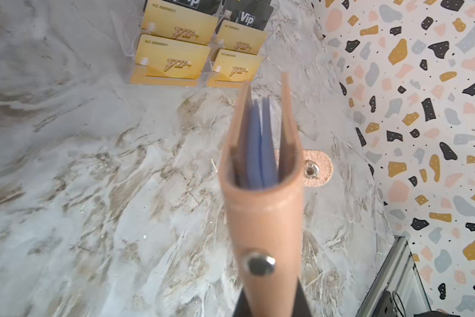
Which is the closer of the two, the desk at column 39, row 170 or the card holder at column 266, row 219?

the card holder

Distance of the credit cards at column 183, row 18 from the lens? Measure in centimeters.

Close to 29.1 cm.

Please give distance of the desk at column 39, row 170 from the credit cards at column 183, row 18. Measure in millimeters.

The distance is about 187 mm.

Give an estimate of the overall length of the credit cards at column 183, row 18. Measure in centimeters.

Maybe 8.2 cm.

